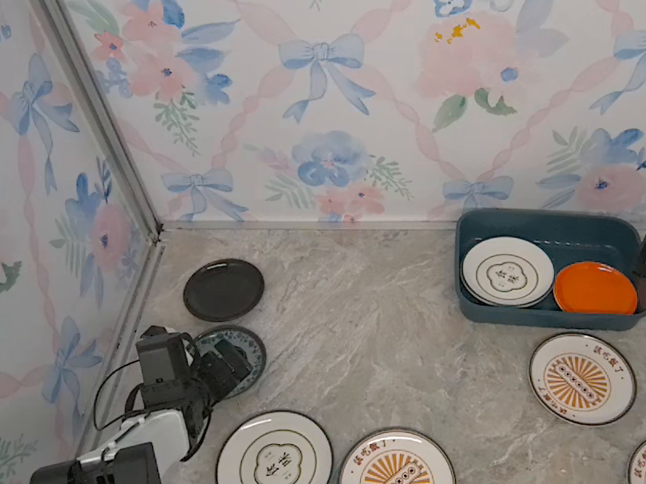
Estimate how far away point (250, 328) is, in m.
1.067
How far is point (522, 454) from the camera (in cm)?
92.0
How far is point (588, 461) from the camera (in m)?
0.914
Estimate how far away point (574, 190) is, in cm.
121.1
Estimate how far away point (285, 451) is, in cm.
91.7
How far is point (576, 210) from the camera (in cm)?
124.1
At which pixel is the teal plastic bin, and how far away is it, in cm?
(565, 235), 116.1 cm
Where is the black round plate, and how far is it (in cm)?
(226, 288), 111.4 cm
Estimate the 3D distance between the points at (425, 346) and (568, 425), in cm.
27.6
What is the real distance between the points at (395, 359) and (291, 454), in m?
0.240
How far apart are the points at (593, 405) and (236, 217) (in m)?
0.809
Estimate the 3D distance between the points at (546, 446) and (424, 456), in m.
0.197
